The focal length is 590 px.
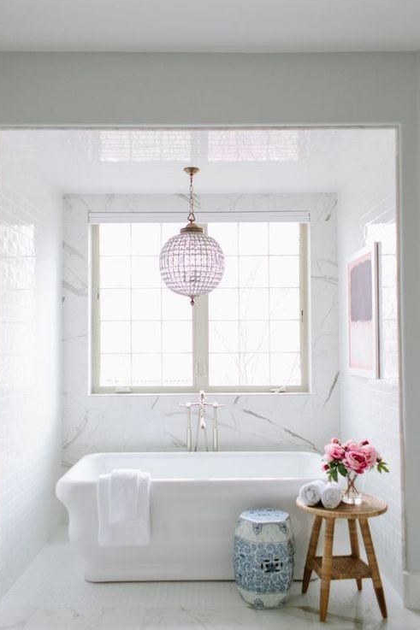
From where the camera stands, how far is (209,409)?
451cm

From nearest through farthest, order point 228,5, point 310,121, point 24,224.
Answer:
point 228,5
point 310,121
point 24,224

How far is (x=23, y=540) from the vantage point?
11.5 feet

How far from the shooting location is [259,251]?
15.6ft

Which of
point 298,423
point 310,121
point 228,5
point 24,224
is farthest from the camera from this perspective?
point 298,423

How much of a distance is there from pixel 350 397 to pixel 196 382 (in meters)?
1.19

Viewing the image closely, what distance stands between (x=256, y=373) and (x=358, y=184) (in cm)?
165

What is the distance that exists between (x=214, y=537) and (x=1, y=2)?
2843 mm

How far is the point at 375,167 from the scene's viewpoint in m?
3.61

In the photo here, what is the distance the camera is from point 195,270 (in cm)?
386

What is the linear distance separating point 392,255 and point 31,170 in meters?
2.31

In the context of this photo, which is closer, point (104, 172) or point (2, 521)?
point (2, 521)

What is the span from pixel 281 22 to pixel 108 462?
299cm

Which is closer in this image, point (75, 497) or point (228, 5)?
point (228, 5)

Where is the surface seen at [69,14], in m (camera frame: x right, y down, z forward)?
(-0.62, -1.32, 2.63)

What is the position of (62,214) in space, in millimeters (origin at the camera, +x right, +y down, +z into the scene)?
(-1140, -782, 4604)

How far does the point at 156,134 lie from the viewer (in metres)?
3.24

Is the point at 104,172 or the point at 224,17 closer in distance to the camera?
the point at 224,17

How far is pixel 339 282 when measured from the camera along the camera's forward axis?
180 inches

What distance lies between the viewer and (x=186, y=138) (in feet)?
10.9

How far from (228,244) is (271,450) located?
1653 millimetres

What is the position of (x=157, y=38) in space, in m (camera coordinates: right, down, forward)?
(-0.25, -1.32, 2.85)

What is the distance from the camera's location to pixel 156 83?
3023 millimetres
